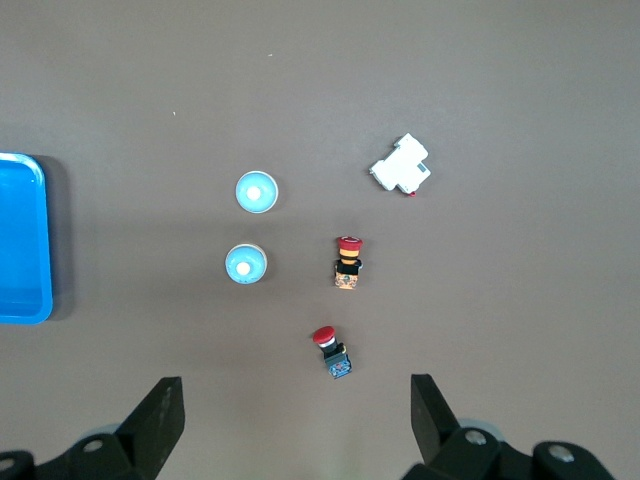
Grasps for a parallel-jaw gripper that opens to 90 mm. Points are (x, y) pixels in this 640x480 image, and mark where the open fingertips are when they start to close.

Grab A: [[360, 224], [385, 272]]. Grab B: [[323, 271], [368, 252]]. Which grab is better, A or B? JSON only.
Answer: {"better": "B", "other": "misses"}

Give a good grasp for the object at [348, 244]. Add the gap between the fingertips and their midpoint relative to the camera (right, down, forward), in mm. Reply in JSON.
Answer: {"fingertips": [[331, 259], [367, 262]], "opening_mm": 57, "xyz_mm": [42, 30, 609]}

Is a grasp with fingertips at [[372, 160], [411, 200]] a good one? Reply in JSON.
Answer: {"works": true}

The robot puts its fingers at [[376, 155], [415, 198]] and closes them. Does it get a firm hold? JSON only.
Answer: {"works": true}

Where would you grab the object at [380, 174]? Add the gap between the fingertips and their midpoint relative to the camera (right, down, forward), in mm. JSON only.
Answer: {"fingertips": [[384, 150], [421, 192]], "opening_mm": 85, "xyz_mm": [122, -106, 585]}

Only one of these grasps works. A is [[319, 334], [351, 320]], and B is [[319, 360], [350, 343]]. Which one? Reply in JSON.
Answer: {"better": "B", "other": "finger_hits_object"}

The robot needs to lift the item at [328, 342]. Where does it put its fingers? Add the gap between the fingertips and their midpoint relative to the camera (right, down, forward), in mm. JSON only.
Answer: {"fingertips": [[318, 356], [349, 342]], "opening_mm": 57, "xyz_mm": [19, 177, 634]}

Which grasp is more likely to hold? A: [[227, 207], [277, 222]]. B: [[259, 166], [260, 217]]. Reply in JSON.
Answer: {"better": "B", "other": "slips"}

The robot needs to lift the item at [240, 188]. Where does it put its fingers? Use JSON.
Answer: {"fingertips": [[249, 165], [265, 217]]}

